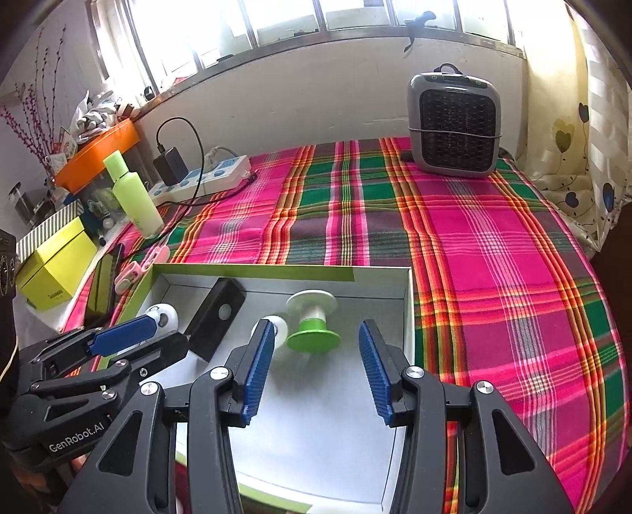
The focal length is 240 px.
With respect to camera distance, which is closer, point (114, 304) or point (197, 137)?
point (114, 304)

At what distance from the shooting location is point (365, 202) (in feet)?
0.852

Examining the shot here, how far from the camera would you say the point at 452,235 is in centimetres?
19.9

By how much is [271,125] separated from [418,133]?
1.111ft

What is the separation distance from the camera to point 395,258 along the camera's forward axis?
198mm

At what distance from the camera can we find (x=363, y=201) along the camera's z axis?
262 mm

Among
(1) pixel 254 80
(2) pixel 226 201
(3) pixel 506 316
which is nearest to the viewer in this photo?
(3) pixel 506 316

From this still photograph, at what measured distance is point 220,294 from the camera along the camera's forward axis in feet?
0.575

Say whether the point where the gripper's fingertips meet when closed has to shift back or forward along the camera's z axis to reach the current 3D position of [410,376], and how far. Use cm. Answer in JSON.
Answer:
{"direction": "back", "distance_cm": 5.6}

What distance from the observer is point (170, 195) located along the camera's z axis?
1.245 feet

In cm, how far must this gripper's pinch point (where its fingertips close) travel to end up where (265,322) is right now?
3.1

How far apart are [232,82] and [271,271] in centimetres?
46.4

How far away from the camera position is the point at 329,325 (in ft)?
0.554

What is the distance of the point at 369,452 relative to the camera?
0.107m

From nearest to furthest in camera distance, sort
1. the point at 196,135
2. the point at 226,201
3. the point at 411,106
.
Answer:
the point at 411,106
the point at 226,201
the point at 196,135

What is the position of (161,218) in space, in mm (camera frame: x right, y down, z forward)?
(-271, -83, 366)

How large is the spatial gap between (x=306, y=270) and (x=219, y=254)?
131 millimetres

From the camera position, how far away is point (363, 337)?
0.353ft

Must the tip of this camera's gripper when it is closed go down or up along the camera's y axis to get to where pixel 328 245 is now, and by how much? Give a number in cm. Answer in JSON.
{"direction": "up", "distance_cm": 5.5}

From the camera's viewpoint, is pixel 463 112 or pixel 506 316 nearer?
pixel 506 316

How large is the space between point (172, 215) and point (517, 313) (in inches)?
18.66

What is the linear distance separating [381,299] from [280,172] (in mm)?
272

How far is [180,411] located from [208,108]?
57.8 cm

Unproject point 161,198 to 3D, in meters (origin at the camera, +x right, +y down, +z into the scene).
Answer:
(-0.293, -0.129, 0.388)

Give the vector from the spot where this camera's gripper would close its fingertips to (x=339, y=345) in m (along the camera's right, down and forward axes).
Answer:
(0.016, 0.018, 0.028)

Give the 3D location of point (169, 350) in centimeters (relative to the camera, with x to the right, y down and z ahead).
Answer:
(-8.6, 5.1, 12.0)
